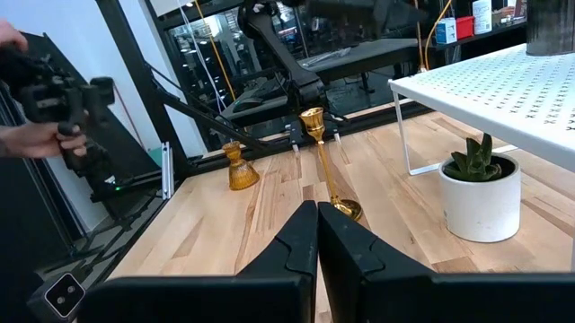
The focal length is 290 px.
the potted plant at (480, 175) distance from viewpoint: 0.293 meters
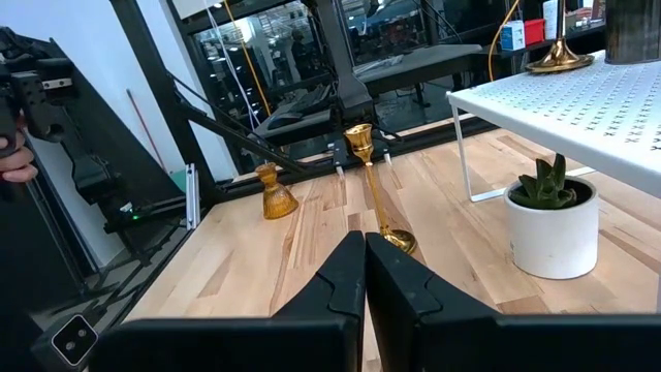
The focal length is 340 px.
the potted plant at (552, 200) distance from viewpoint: 0.292 meters
